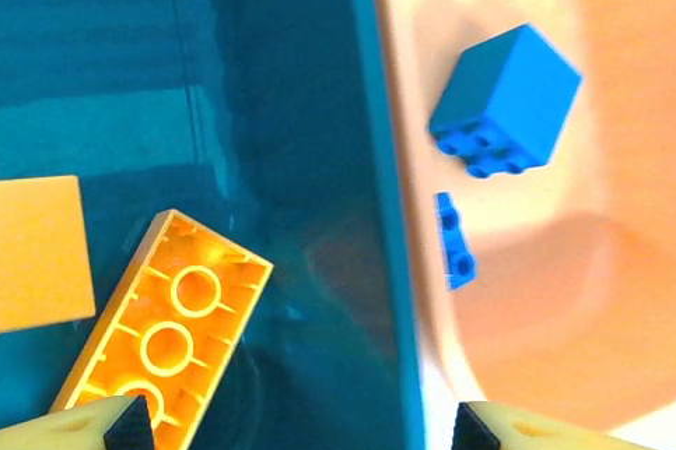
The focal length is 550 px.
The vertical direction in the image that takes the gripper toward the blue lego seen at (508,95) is up.
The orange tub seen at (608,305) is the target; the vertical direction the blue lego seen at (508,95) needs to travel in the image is down.
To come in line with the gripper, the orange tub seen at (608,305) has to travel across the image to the left.
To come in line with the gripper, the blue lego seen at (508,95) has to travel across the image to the left.
